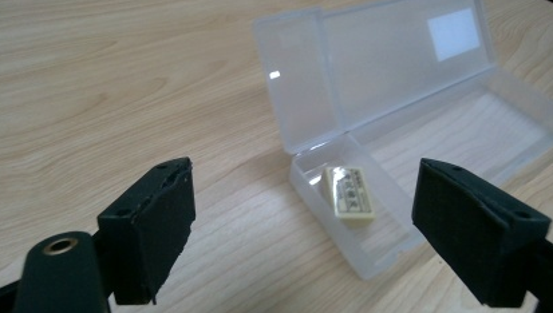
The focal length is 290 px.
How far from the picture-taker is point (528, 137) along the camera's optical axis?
22.4 cm

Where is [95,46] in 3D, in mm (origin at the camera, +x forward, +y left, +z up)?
(230, 145, 88)

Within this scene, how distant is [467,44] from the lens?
0.23 metres

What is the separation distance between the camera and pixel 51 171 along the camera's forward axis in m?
0.16

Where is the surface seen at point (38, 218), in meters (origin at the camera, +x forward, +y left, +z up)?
(0.143, 0.119, -0.031)

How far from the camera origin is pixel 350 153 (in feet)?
0.59

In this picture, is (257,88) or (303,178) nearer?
(303,178)

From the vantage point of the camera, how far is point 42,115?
182 millimetres

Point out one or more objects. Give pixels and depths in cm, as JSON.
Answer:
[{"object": "small pale yellow block", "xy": [351, 193], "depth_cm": 16.0}]

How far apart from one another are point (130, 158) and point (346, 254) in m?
0.13

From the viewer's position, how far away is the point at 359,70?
0.583 feet

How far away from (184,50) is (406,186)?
0.20m

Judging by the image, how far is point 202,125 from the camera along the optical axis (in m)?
0.19

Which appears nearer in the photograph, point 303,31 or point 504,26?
point 303,31

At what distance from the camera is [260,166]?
17.8 cm

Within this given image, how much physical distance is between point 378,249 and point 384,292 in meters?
0.02

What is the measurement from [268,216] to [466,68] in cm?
19.7

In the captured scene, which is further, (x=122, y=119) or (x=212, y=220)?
(x=122, y=119)
